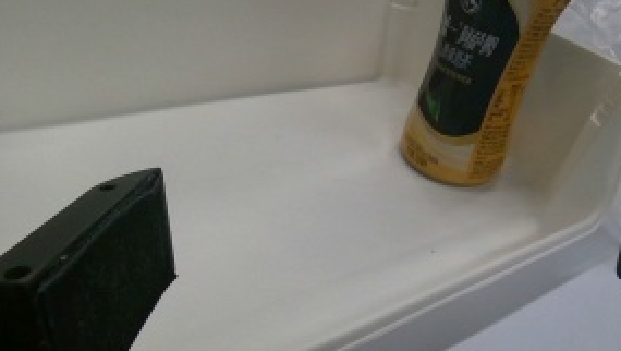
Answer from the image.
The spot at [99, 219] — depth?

0.076 meters

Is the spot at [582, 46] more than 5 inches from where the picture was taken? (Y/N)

Y

